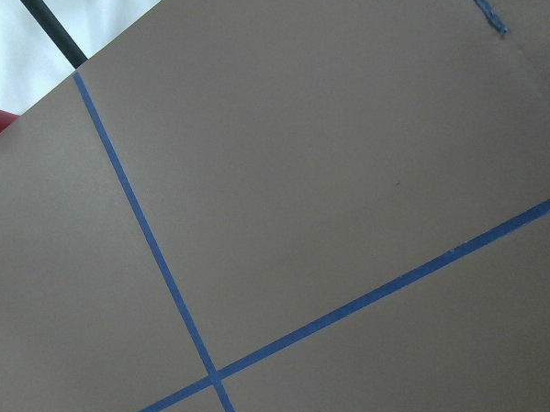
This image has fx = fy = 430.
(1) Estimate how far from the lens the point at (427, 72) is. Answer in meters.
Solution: Looks like 0.396 meters.
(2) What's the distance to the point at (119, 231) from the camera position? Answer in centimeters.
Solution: It's roughly 49.1 centimeters from the lens.
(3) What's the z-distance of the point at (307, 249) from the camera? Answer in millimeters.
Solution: Depth: 421 millimeters.
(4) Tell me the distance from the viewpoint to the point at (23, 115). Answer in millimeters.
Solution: Approximately 548 millimeters.
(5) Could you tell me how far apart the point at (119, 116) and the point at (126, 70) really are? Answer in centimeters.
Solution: I get 5.4 centimeters.
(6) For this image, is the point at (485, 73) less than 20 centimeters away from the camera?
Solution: no
